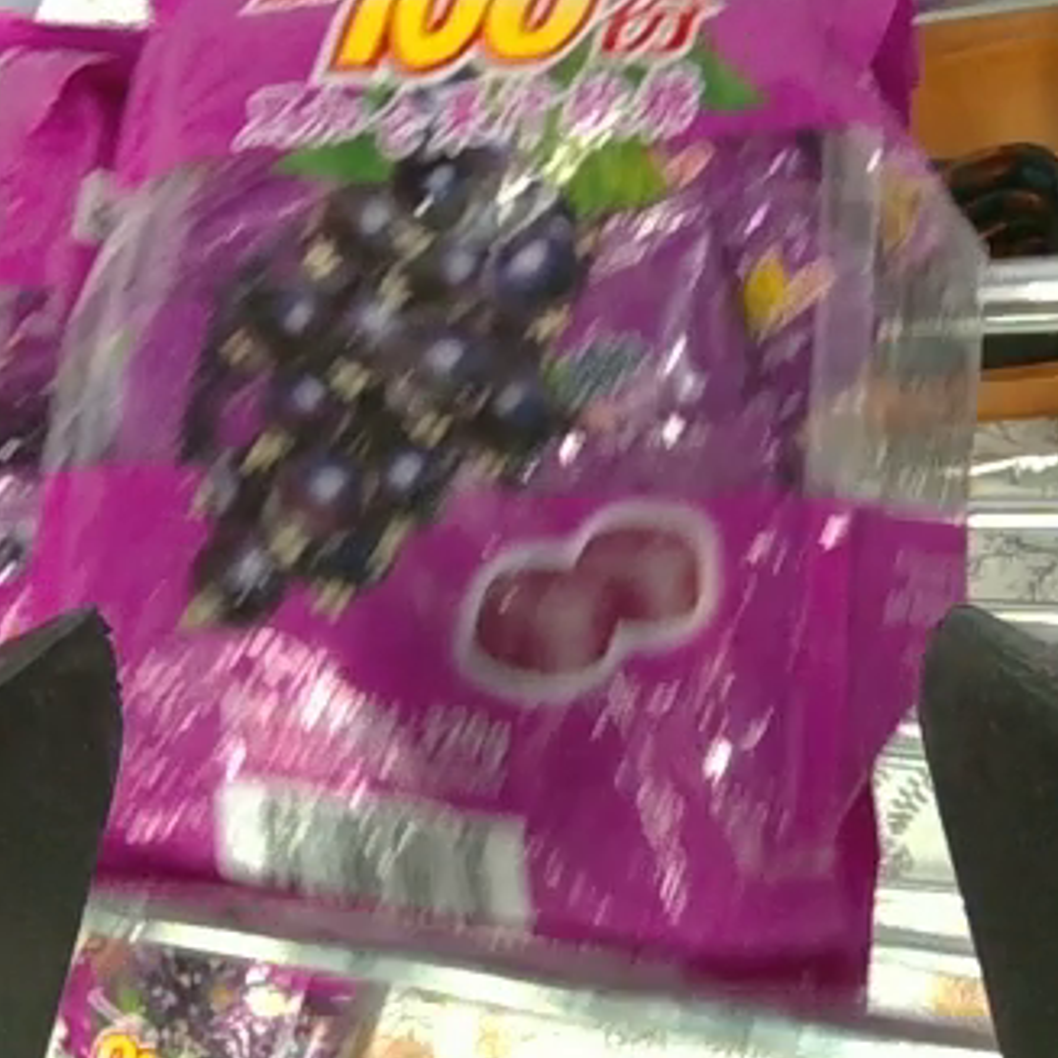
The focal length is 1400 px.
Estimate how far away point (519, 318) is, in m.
0.199
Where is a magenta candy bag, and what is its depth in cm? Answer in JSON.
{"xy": [525, 325], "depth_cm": 19.9}
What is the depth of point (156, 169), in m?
0.223
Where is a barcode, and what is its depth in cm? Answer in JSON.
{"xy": [422, 859], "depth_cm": 19.3}
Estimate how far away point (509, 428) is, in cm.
19.6
